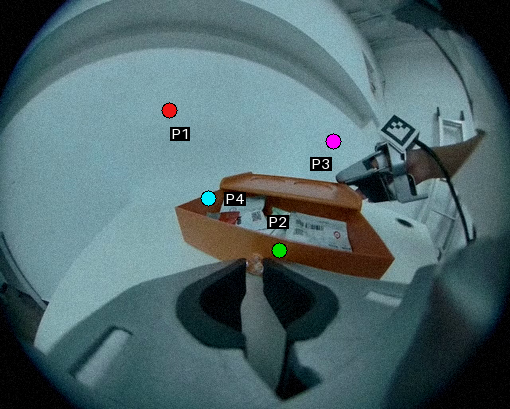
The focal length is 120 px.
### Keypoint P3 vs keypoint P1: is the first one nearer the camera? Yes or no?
No

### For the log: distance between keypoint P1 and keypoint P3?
Estimated: 94.0 cm.

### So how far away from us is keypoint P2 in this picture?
10.8 cm, roughly.

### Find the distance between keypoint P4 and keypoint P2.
I get 13.4 cm.

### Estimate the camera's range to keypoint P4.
Looks like 18.4 cm.

